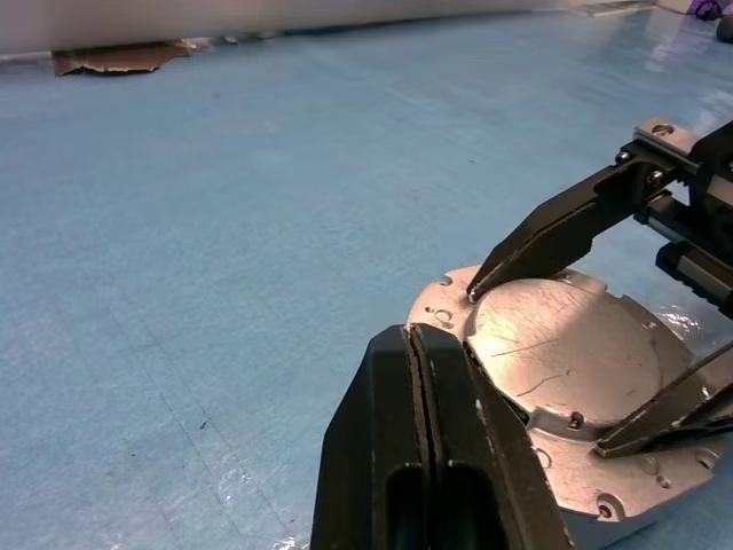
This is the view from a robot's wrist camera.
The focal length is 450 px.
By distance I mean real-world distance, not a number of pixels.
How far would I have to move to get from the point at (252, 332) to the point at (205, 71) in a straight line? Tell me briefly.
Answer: Looks like 35 cm.
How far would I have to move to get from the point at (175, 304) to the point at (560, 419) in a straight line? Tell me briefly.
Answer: Looks like 18 cm.
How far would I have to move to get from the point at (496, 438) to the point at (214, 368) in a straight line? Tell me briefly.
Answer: Looks like 15 cm.
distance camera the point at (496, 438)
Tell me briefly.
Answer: That's 6 cm.
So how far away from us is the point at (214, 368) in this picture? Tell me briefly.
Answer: Around 19 cm.
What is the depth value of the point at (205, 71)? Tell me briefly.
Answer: It's 45 cm away.
